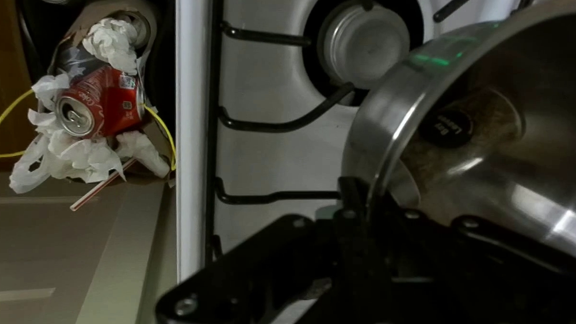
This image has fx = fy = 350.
the bowl at (384, 118) distance from lens: 14.0 centimeters.
pixel (418, 102)-the dark label at (446, 127) closer to camera: Pixel (418, 102).
camera depth of pixel (66, 5): 52.2 centimeters.
real distance the dark label at (446, 127) to pixel (66, 5): 56.7 centimeters.
d(pixel (36, 315), pixel (409, 69)): 86.1 centimeters.
